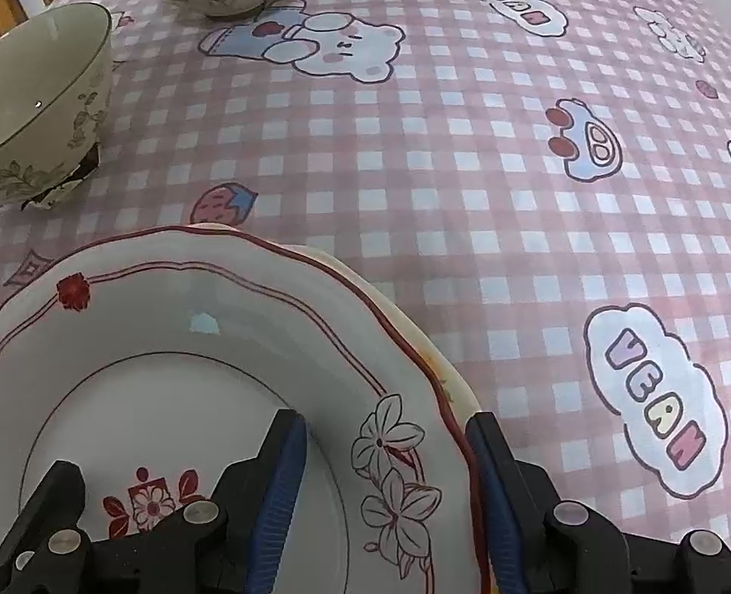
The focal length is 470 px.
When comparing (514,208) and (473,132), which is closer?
(514,208)

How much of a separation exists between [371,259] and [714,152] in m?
0.25

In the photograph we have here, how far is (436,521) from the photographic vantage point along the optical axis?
0.10 metres

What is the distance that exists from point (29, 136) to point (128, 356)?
0.10 m

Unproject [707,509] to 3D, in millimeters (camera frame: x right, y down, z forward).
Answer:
(151, 94, 149)

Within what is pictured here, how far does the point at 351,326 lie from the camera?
13.1 cm

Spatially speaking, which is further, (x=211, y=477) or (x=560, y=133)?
(x=560, y=133)

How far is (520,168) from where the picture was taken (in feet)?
0.73

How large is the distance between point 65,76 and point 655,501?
36.3 centimetres

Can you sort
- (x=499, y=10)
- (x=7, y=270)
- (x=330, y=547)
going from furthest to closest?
(x=499, y=10) → (x=7, y=270) → (x=330, y=547)

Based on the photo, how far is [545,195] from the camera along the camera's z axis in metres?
0.21

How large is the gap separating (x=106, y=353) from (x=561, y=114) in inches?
10.28

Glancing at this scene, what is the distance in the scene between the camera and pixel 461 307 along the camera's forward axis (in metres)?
0.19

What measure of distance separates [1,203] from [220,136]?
123mm

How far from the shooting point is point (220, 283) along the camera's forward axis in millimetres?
143

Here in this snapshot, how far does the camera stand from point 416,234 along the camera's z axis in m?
0.20

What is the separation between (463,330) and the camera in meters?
0.18

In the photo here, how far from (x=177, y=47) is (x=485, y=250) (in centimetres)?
24.8

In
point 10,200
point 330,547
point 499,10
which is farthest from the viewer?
point 499,10

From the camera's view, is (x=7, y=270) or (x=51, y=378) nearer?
(x=51, y=378)

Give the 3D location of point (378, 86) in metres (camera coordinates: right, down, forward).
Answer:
(0.007, -0.120, 0.246)

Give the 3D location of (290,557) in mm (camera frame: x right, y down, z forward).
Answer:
(-23, 77, 122)

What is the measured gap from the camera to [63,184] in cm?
21.2
